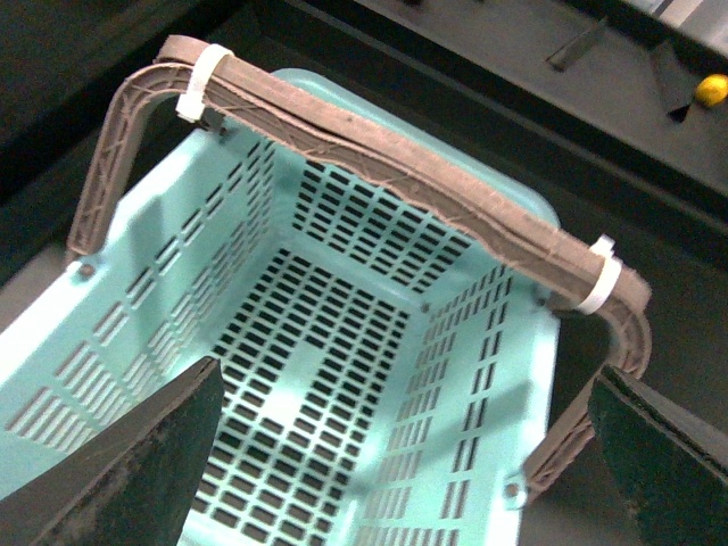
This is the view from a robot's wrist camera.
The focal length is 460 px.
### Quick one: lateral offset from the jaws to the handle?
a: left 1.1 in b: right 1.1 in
a

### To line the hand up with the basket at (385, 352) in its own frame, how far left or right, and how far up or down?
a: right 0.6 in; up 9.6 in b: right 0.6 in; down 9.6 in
b

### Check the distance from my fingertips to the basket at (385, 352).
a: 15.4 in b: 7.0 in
a

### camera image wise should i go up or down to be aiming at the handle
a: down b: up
b

